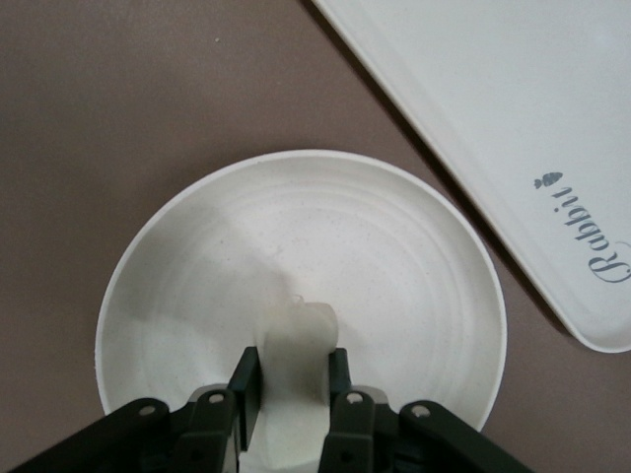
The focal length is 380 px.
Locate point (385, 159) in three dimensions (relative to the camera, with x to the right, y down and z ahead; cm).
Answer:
(3.5, -4.3, 19.9)

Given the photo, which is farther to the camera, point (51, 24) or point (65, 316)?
point (65, 316)

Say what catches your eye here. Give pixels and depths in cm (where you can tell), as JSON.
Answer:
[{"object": "plate", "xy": [297, 297]}, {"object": "bun", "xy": [294, 368], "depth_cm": 15.1}]

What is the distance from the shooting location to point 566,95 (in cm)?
20.3

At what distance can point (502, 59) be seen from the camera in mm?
196

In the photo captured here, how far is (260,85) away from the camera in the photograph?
0.186 meters

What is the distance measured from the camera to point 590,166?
8.31 inches

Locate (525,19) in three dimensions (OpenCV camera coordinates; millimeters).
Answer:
(106, -114, 194)

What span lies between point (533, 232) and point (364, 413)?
6.25 inches

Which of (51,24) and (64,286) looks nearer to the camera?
(51,24)

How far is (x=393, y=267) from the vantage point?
205 mm

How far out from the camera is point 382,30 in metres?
0.186

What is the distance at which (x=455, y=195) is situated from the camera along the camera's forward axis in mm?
208

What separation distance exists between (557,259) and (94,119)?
25.6cm

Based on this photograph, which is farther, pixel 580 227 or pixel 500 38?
pixel 580 227

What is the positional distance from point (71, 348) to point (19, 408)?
0.138 feet

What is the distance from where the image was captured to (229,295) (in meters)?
0.198

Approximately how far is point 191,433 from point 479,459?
71mm
